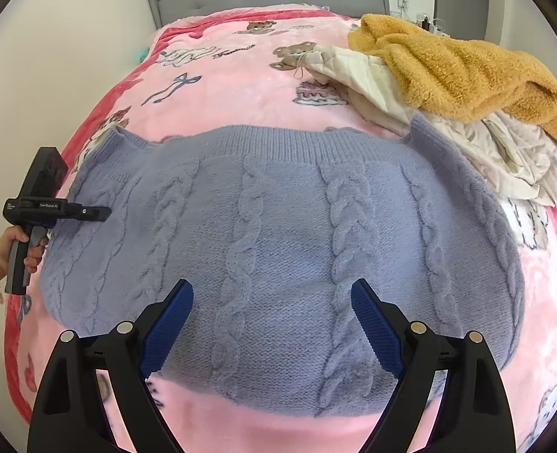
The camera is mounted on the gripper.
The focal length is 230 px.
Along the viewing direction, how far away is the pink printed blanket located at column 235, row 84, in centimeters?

41.4 cm, roughly.

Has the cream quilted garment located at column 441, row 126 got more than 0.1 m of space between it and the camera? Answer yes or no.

Yes.

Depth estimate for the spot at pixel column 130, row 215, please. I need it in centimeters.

Roughly 19.4 cm from the viewpoint.

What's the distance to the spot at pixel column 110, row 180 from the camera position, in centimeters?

The camera is 22.9 cm from the spot at pixel column 110, row 180.

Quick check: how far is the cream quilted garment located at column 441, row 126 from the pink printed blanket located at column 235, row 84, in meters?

The distance is about 0.401 m.

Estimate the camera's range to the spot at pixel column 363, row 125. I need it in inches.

Maybe 12.3 in.

